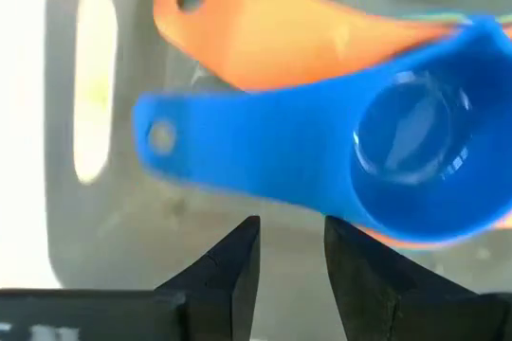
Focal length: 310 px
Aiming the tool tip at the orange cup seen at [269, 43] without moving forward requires 0.008 metres to the left and 0.061 metres up.
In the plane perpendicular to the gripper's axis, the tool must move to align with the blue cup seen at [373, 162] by 0.036 metres to the right and 0.016 metres up.
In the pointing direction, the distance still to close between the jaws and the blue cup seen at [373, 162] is 0.025 metres.
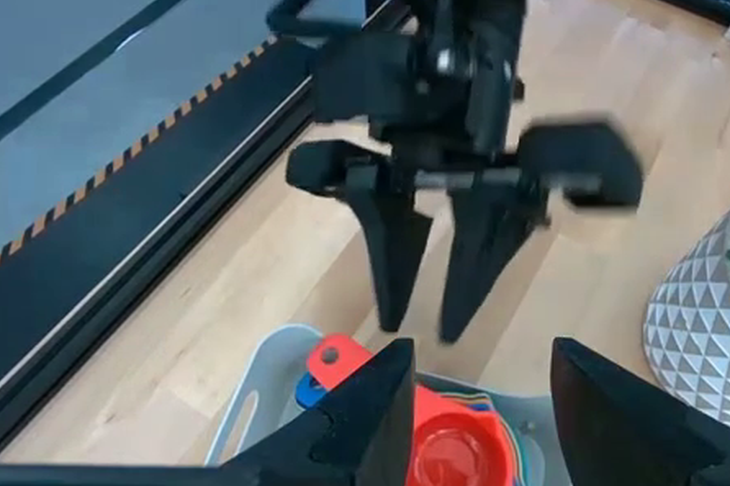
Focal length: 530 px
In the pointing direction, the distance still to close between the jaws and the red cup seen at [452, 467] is 0.144 metres.
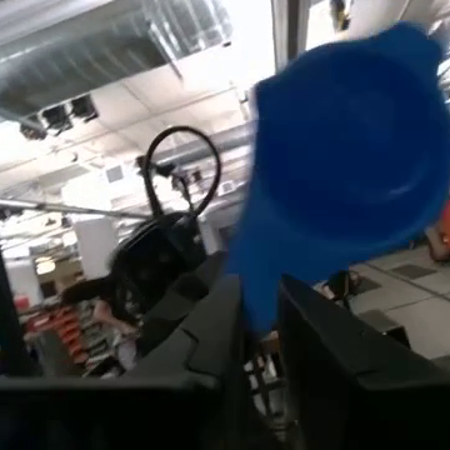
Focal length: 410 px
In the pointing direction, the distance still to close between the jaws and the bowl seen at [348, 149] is 0.041 metres.
